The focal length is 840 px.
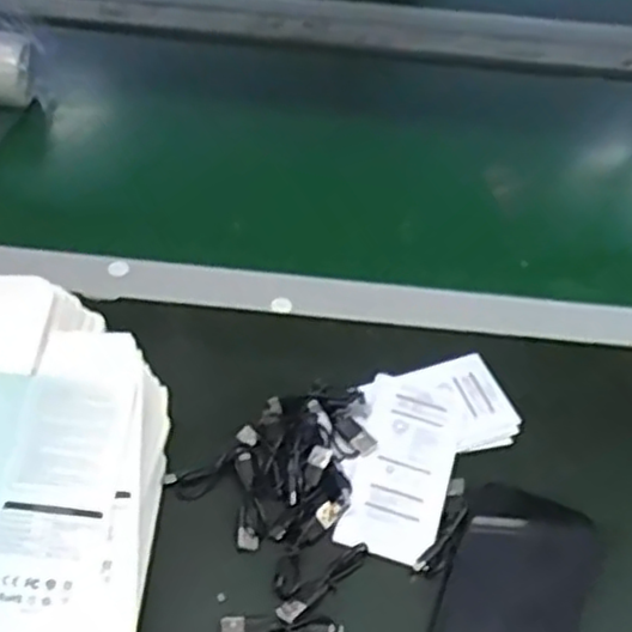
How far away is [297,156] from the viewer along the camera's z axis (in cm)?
86.6

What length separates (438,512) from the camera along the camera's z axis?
494mm

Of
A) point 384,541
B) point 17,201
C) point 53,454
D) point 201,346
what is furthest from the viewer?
point 17,201

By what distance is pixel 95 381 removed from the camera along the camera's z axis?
454mm

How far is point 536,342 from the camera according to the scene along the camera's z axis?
1.934ft

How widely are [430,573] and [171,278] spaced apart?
0.267m

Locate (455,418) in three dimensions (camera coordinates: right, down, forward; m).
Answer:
(0.088, 0.066, 0.537)

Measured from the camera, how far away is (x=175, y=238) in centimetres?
83.3

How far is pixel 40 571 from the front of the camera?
1.234 feet

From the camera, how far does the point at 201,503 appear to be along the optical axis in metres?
0.480

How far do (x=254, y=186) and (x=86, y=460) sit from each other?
487 mm

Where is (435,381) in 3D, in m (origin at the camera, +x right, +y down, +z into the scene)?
(0.077, 0.044, 0.555)

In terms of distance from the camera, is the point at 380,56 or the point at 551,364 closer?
the point at 551,364

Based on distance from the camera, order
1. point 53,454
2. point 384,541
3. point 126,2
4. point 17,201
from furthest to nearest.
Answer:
point 126,2 → point 17,201 → point 384,541 → point 53,454

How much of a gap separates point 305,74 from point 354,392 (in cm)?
42.3

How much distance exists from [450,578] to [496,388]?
0.143 metres

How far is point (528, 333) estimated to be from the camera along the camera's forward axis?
0.592 metres

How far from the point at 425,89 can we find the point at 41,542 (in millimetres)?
630

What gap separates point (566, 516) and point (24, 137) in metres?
0.521

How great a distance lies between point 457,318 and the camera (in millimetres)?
594

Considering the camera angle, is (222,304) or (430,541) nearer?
(430,541)

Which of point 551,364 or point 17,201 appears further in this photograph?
point 17,201

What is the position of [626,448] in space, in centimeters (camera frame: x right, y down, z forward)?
(18.9, 8.3, 52.7)
